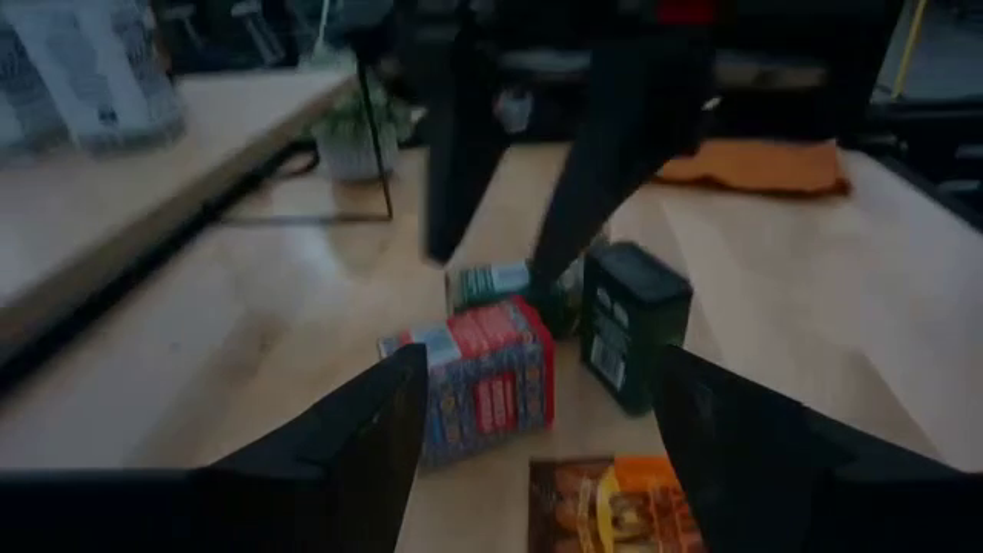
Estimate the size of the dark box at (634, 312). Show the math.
Real size ≈ 9.1 cm
Endpoints: (626, 410), (640, 248)
Size in the image = √((640 - 626)² + (410 - 248)²) = 163 px
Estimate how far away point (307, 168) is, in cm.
64.7
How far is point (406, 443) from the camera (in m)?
0.09
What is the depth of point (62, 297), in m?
0.17
